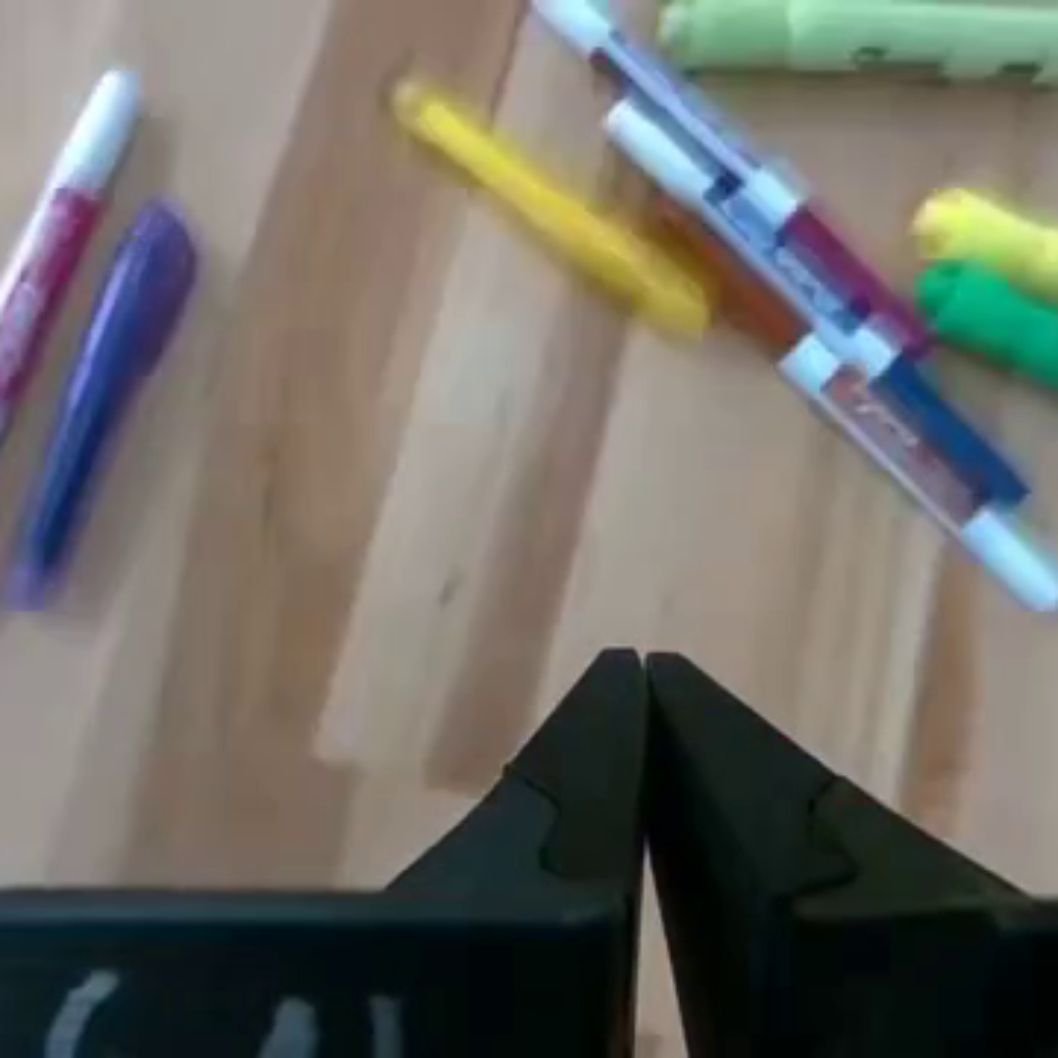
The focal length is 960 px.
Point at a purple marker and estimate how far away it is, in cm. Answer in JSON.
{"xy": [154, 274], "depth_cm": 19.9}
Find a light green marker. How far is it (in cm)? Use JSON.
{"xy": [968, 42], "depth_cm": 24.2}
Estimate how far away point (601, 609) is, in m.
0.215
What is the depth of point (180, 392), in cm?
20.3
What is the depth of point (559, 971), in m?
0.035
